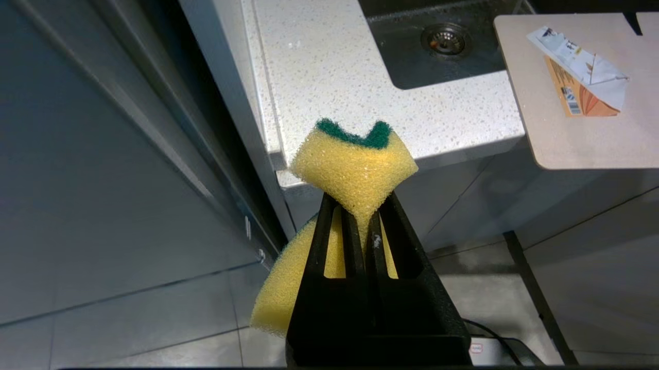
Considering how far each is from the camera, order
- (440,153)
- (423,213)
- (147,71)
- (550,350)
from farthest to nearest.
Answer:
(550,350) → (423,213) → (440,153) → (147,71)

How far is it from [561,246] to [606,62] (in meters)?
0.642

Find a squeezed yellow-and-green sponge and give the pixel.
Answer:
[356,164]

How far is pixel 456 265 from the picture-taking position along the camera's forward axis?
1.193m

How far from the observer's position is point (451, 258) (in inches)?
47.40

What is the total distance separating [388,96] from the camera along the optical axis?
0.415 m

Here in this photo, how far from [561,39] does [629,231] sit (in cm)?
50.1

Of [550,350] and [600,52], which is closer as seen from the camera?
[600,52]

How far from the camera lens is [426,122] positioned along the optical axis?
0.398 meters

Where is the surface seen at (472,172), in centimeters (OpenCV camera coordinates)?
(21.9, -2.7, 52.6)

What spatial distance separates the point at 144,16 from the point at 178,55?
0.128 feet

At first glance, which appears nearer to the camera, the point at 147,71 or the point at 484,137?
the point at 147,71

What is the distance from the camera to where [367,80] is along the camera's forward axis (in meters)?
0.425

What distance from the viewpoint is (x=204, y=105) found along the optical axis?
0.258 meters

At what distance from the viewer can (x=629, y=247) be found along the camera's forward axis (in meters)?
0.719

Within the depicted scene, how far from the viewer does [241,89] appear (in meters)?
0.242

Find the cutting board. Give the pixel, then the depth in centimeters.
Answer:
(577,138), 38.6 centimeters

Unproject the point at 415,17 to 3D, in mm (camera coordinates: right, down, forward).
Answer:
(194, -411, 790)

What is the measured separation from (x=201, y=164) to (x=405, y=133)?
0.762 ft
